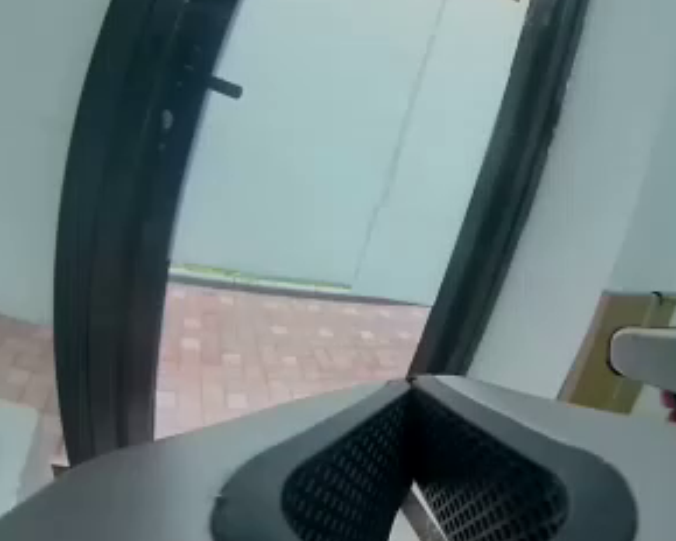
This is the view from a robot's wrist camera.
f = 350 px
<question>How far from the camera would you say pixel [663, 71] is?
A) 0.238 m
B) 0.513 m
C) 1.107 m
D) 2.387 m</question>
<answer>B</answer>
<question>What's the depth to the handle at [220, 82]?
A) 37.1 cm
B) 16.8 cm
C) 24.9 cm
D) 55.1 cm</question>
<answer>D</answer>
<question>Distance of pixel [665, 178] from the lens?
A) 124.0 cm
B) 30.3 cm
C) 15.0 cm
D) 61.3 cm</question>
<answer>D</answer>
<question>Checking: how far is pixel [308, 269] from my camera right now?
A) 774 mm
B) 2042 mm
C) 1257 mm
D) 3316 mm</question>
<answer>A</answer>
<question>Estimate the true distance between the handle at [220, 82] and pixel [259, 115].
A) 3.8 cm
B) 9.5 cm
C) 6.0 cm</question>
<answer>B</answer>
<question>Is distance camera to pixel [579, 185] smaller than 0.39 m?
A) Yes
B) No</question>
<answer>B</answer>
